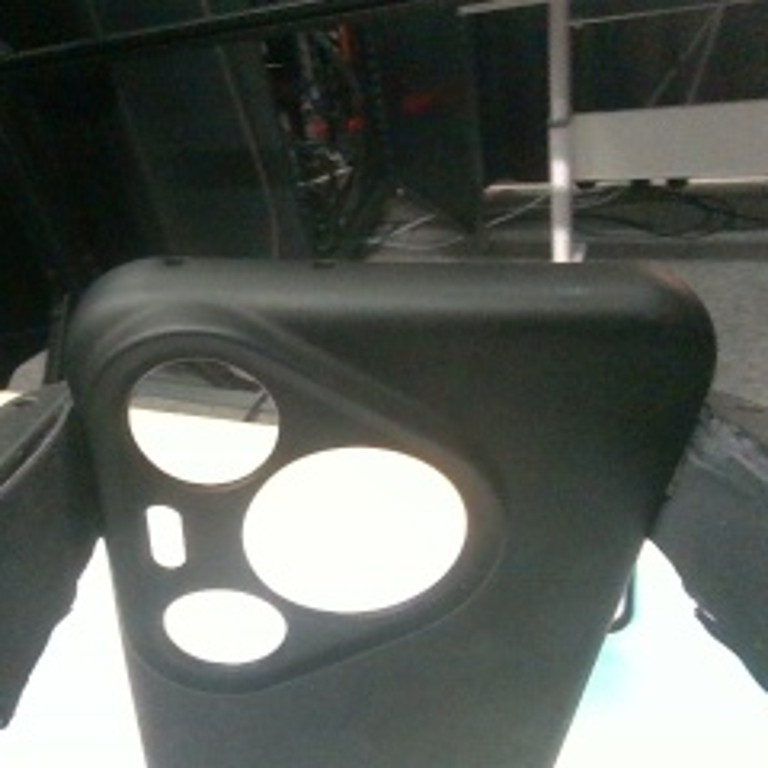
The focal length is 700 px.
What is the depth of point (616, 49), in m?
1.47
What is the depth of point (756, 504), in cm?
7.4
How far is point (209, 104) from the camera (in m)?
1.40
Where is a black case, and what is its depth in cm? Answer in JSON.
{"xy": [523, 372], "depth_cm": 8.0}
